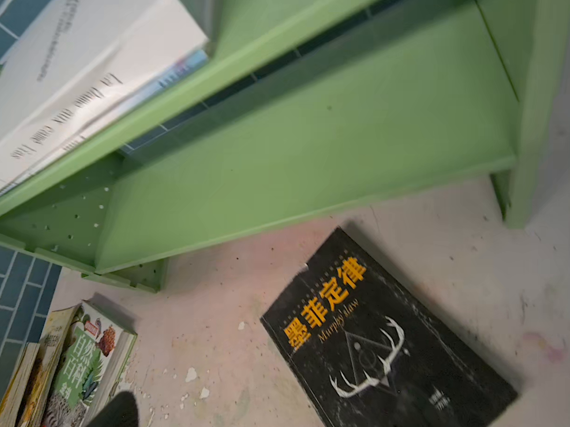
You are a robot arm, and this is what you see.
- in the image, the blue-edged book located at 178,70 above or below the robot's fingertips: above
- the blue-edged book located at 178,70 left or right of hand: left
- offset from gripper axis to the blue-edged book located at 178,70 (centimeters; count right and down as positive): -4, -8
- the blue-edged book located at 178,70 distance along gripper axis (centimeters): 13
